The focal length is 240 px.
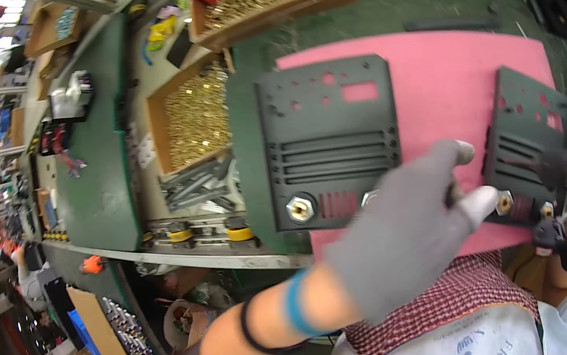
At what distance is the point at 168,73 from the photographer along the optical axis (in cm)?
44.0

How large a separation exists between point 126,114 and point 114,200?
218 mm

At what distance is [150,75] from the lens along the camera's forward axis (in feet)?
1.542

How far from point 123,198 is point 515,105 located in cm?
66.2

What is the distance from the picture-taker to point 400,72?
0.233 meters

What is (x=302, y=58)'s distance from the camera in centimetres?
27.0

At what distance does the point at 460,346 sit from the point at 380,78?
0.285 m

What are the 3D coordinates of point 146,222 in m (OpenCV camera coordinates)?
(-0.304, 0.093, 0.465)

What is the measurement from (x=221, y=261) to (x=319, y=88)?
288 millimetres

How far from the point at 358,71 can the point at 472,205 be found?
0.184 m

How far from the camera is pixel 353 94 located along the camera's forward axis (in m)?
0.246

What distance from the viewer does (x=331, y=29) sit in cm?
25.7

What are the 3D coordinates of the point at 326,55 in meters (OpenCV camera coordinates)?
(0.047, -0.146, 0.259)

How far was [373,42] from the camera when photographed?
0.241m

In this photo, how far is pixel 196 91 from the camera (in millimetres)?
411

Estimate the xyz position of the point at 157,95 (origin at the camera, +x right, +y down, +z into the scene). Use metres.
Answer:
(-0.247, -0.160, 0.406)

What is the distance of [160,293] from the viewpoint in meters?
0.884
